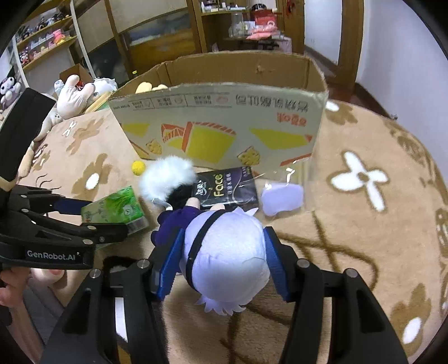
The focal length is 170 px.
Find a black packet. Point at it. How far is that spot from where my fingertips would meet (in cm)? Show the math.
Where the fingertips would meet: pixel (224, 233), depth ≈ 12.9 cm
Black packet: pixel (231, 187), depth ≈ 16.9 cm
Ahead = object depth - fingertip depth = 16.9 - 12.9 = 4.0 cm
Right of the fingertips ≈ 0.7 cm
Down from the fingertips ≈ -3.5 cm
Total distance = √(ahead² + right² + down²) = √(4.0² + 0.7² + (-3.5)²) = 5.4 cm
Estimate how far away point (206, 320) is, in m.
0.114
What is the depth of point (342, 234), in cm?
13.9
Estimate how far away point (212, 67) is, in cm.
22.9
